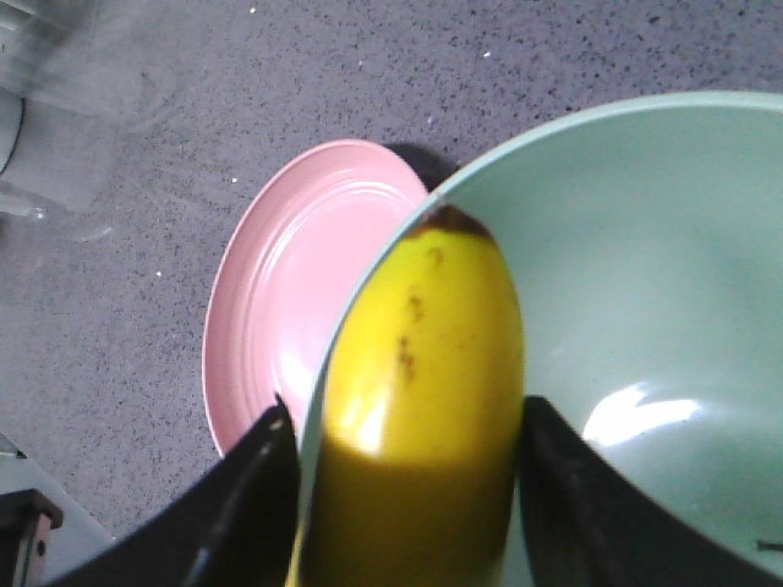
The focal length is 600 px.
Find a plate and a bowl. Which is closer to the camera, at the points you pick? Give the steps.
Plate: pixel (306, 270), depth ≈ 36.6 cm
Bowl: pixel (661, 270), depth ≈ 18.3 cm
Compare the depths: 18.3 < 36.6
Answer: bowl
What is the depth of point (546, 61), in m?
0.286
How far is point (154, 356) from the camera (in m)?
0.484
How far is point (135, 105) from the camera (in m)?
0.647
